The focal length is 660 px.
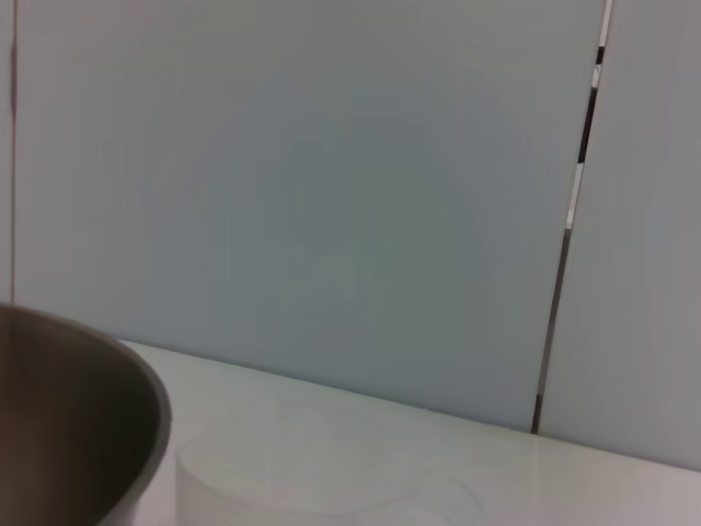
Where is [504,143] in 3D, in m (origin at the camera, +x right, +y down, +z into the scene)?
(0.085, -0.071, 0.387)

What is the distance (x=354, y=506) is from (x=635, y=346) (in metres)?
0.191

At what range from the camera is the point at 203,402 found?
0.410 m

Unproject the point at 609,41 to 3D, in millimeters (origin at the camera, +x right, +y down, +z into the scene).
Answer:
(135, -120, 359)

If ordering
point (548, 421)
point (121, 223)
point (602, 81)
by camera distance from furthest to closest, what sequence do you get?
1. point (121, 223)
2. point (548, 421)
3. point (602, 81)

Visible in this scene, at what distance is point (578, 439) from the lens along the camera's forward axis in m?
0.410

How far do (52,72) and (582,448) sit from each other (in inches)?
17.06

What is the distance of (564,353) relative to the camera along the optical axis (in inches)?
15.82

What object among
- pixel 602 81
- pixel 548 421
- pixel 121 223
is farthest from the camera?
pixel 121 223

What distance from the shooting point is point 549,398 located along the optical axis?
1.346 feet

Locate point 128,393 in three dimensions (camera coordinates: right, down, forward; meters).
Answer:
(-0.069, 0.039, 0.202)

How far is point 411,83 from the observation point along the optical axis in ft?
1.298

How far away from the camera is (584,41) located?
0.363 meters

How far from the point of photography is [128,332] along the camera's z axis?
1.627 feet

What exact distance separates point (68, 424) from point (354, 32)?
0.909ft

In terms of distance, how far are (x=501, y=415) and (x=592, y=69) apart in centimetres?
21.3

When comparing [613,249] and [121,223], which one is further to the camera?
[121,223]

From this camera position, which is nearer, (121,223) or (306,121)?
(306,121)

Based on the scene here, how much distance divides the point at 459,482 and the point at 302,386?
0.141 m

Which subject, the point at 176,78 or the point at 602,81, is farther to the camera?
the point at 176,78

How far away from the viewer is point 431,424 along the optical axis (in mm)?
416

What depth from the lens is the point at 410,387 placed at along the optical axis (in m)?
0.437

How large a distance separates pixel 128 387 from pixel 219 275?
26.3cm
